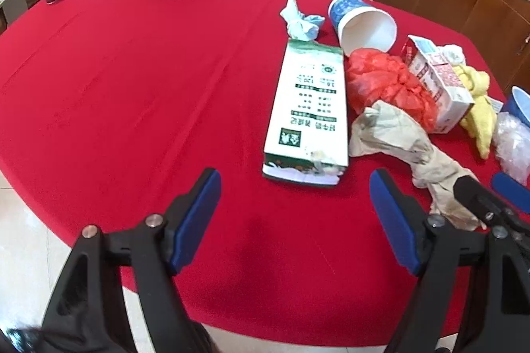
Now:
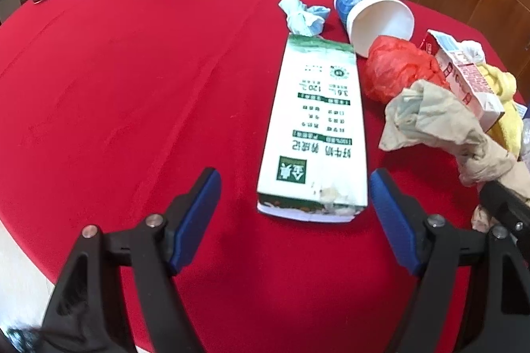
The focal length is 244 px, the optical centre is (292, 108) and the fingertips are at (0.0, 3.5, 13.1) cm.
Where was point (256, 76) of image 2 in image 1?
[260, 73]
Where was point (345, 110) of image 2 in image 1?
[332, 97]
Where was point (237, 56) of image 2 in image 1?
[244, 57]
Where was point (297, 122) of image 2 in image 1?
[294, 104]
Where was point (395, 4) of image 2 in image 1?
[380, 13]
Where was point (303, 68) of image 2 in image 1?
[299, 66]
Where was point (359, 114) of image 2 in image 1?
[343, 100]
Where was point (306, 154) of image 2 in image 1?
[301, 127]
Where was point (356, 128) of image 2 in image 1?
[340, 110]
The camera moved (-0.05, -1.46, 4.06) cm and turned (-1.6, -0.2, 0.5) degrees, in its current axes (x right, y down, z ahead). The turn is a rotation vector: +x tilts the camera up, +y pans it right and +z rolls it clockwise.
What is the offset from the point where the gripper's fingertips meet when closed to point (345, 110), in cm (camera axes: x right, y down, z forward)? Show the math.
Same point in image 1: (332, 97)
Lens distortion: small
Corrected for the turn = (332, 97) rotated by (1.6, 0.2, -0.5) degrees = (333, 90)
Parallax in y = 90 - 110 = -20 px
Pixels from centre = 90 - 108 = -18 px
Depth = (focal length * move down - pixels from centre * move ahead) / parallax = (244 * (-1.46) - (-18) * 4.06) / (-20) = (-356.24 - (-73.08)) / (-20) = -283.16 / (-20) = 14.2 cm
Right of the camera = (x - centre x) * depth / focal length = (345 - 292) * 14.2 / 244 = 3.1 cm
Down from the camera = (y - centre y) * depth / focal length = (110 - 108) * 14.2 / 244 = 0.1 cm
From the fingertips = (right, down, depth) - fingertips = (3.1, 0.1, 14.2) - (0.0, 3.5, 13.1) = (3.1, -3.4, 1.1) cm
If I closed now, would that point be between the fingertips? no
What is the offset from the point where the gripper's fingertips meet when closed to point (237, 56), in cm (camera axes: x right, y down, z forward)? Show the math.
Same point in image 1: (244, 57)
Lens distortion: small
Corrected for the turn = (244, 57) rotated by (1.6, 0.2, -0.5) degrees = (244, 50)
Parallax in x = 244 - 237 = 7 px, too small to triangulate
Depth: about 21.3 cm
Right of the camera: about -5.0 cm
Down from the camera: about -4.6 cm
From the fingertips = (right, down, depth) - fingertips = (-5.0, -4.6, 21.3) - (0.0, 3.5, 13.1) = (-5.0, -8.1, 8.2) cm
If I closed now, would that point be between the fingertips? no
